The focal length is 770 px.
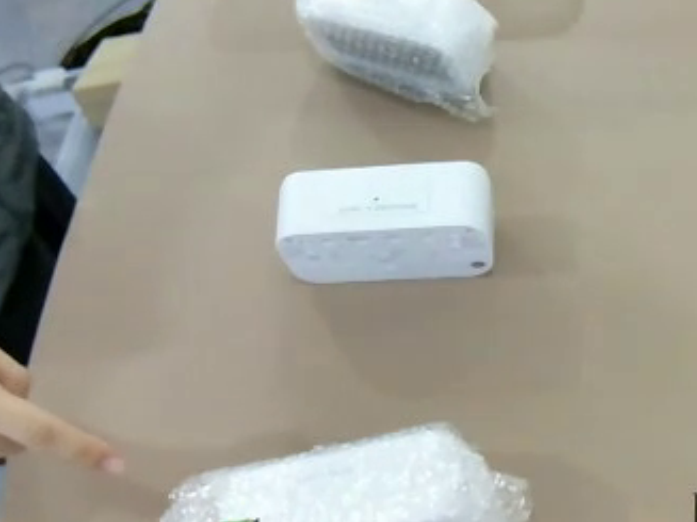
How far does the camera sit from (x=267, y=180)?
59.4cm

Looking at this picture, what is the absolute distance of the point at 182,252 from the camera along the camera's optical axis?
1.896ft

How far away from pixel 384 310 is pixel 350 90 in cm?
20.3

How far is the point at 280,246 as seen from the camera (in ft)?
1.604

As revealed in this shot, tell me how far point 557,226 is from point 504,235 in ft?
0.122

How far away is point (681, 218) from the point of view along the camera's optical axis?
0.498 metres

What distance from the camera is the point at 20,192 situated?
0.706 meters

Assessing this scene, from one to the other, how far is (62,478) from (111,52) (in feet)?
4.861

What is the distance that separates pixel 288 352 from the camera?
51.5 cm

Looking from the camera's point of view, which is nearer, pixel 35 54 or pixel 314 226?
pixel 314 226

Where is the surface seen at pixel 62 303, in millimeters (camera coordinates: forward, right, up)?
(583, -225, -31)

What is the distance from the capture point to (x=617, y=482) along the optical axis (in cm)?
42.1

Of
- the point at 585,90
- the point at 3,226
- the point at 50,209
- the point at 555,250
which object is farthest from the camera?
the point at 50,209

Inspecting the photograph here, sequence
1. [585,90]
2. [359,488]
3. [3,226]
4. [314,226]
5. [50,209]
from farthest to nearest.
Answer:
[50,209] > [3,226] > [585,90] > [314,226] > [359,488]

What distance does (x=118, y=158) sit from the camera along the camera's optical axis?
646 mm

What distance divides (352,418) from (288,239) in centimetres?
11.9

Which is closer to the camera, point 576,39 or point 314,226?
point 314,226

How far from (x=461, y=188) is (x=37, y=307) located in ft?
1.677

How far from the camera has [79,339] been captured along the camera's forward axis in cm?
56.2

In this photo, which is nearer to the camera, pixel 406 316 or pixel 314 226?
pixel 314 226

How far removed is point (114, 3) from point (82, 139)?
0.727 m

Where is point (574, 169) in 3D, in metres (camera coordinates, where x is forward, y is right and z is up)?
(0.536, 0.160, 0.067)

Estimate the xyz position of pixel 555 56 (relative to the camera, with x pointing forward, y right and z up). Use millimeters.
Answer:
(594, 162, 167)
